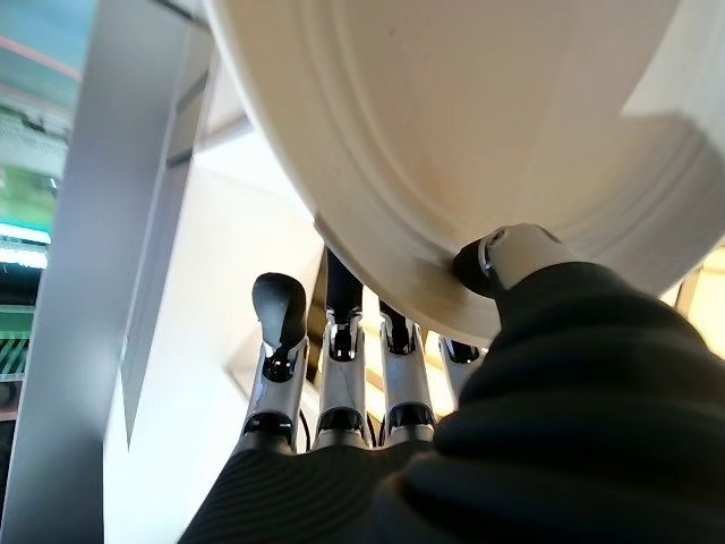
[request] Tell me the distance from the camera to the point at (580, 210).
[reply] The depth is 5.5 inches.
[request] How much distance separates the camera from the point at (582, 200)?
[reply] Depth: 5.5 inches.
